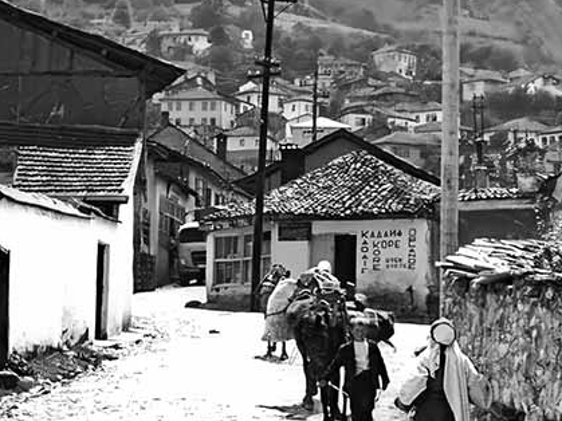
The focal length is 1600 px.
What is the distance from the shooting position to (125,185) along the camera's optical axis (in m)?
36.8

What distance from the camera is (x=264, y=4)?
51266 mm

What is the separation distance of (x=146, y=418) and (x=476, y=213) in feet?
98.9

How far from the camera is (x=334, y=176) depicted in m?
48.9

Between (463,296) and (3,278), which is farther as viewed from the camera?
(3,278)

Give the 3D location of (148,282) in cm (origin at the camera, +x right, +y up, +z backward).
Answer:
(-447, -242, -5515)

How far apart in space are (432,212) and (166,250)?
61.4ft

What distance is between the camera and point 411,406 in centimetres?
1346

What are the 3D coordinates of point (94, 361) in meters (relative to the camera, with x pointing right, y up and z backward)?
(-3.05, -2.48, -26.94)

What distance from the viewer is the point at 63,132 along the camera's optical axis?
131 feet

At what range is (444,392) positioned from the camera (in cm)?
1340

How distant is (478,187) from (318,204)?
1137 centimetres

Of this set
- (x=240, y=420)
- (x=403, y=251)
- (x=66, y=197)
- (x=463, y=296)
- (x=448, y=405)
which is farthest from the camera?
(x=403, y=251)

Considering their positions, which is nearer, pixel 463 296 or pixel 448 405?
pixel 448 405

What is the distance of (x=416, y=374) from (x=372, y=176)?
110 ft

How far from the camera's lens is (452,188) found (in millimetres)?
20843

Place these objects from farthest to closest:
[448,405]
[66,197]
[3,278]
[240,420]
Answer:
[66,197], [3,278], [240,420], [448,405]

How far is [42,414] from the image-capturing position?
1945 centimetres

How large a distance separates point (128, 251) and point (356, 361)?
19576mm

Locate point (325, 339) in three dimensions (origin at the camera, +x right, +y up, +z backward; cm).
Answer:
(52, -151, -1885)

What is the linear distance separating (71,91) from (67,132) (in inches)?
43.1

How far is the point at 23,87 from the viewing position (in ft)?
133
